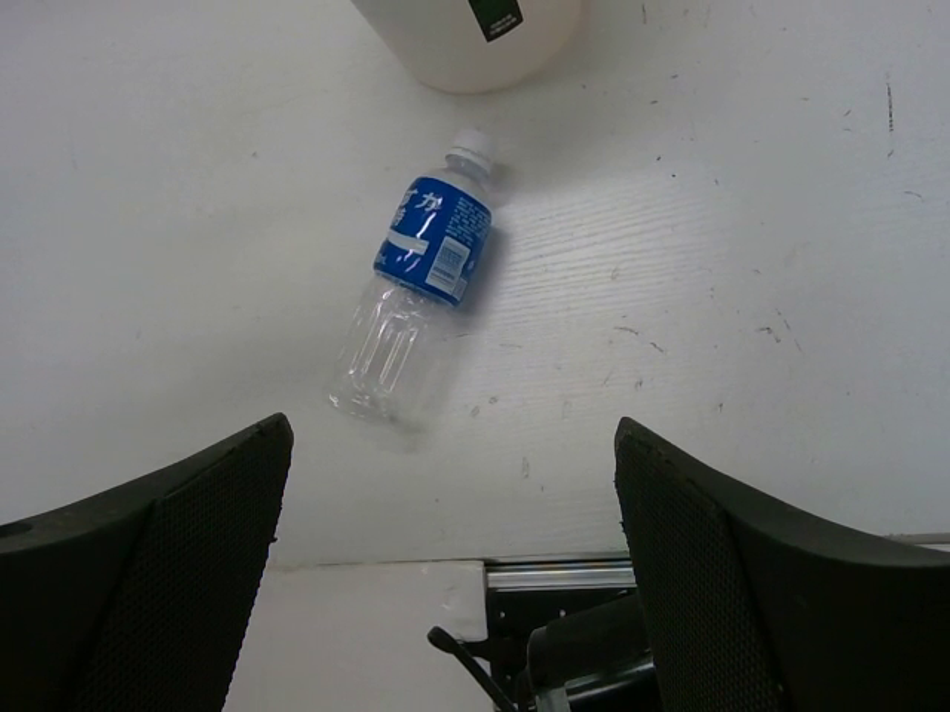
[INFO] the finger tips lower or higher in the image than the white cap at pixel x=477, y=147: lower
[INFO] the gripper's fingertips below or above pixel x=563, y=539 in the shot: above
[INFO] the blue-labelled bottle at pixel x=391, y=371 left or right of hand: left
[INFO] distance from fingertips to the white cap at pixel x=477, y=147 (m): 0.290
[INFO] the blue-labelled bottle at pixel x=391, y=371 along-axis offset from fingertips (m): 0.188
